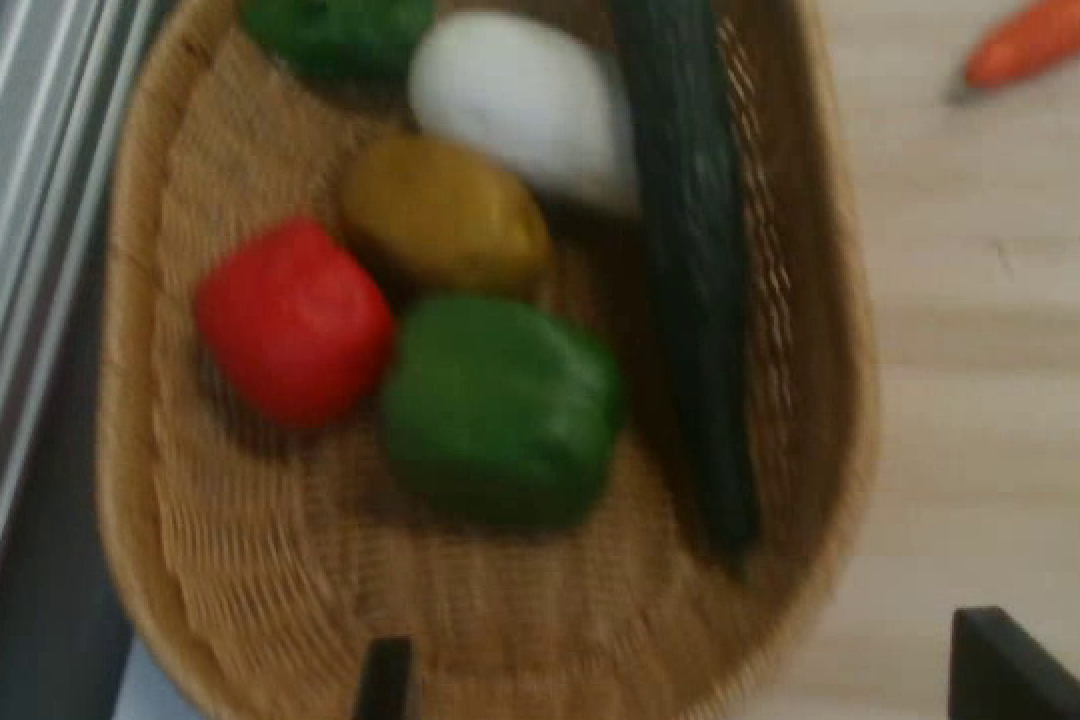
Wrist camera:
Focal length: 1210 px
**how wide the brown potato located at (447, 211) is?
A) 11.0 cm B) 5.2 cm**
B

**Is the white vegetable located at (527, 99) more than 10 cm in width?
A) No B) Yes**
A

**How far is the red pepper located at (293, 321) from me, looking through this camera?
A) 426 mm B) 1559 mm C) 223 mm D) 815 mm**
A

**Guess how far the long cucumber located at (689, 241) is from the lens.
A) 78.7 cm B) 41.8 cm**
B

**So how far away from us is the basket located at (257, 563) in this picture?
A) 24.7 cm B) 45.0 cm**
B

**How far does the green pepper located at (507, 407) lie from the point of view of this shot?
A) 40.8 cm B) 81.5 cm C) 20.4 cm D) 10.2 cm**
A

